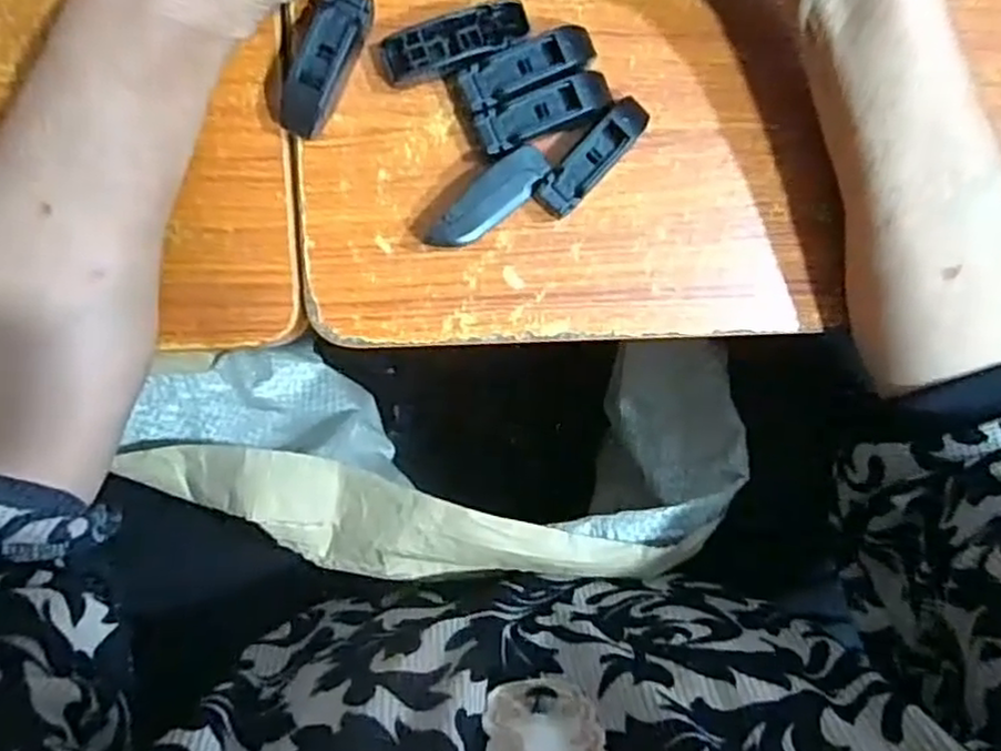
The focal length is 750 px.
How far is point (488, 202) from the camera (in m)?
0.29
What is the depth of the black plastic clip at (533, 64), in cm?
29.3
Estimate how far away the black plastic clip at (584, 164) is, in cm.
29.9
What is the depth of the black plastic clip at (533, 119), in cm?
29.5
